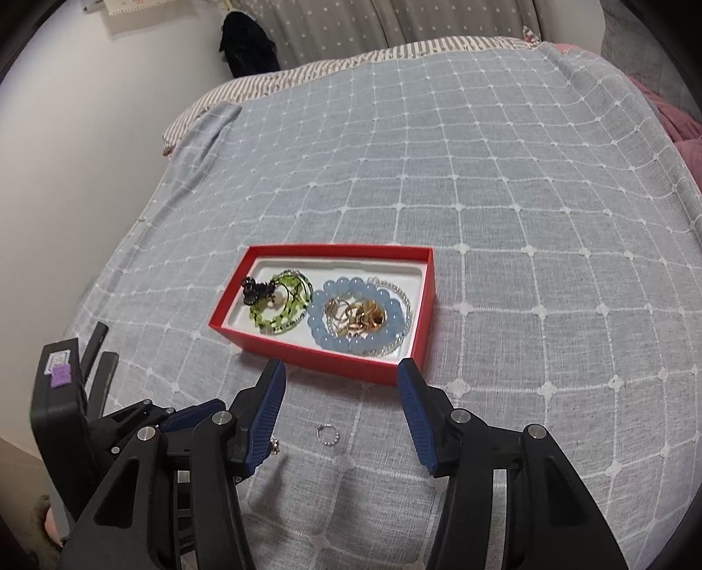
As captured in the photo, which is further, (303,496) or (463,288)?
(463,288)

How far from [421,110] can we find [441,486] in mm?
642

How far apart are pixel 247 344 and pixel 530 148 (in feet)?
1.65

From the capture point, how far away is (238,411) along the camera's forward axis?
8.2 cm

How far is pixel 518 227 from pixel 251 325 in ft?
0.95

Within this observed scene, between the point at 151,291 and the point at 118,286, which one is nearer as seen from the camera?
the point at 151,291

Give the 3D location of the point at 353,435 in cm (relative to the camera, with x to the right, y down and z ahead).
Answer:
(0.8, 10.4, 18.2)

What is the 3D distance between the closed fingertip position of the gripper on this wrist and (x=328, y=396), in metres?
0.09

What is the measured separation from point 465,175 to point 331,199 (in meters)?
0.20

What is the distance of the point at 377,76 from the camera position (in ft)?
1.82

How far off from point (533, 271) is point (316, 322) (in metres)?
0.20

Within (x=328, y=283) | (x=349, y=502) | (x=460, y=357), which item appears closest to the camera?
(x=349, y=502)

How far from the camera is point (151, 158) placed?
132.0 cm

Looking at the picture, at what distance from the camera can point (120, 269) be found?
519 millimetres

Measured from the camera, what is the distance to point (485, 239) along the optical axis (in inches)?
9.74

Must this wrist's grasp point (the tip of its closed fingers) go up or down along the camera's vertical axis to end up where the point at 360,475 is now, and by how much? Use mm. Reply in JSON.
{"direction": "down", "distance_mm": 91}

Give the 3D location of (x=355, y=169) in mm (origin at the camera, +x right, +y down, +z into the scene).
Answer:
(20, -203, 401)

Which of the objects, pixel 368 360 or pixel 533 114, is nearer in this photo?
pixel 368 360

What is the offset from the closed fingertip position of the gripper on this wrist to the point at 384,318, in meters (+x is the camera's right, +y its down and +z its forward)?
(0.028, -0.020, 0.059)

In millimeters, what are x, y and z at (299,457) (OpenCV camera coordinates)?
(-34, 126, 181)

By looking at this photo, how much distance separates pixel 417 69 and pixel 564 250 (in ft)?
2.04

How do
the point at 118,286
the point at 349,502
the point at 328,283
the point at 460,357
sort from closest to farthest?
the point at 349,502
the point at 460,357
the point at 328,283
the point at 118,286

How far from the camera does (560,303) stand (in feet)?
0.59

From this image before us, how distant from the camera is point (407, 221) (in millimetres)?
295

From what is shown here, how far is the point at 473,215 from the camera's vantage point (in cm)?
27.1

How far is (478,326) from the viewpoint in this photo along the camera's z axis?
198 mm

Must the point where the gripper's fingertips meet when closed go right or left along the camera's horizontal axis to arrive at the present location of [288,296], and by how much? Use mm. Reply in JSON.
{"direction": "left", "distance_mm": 48}
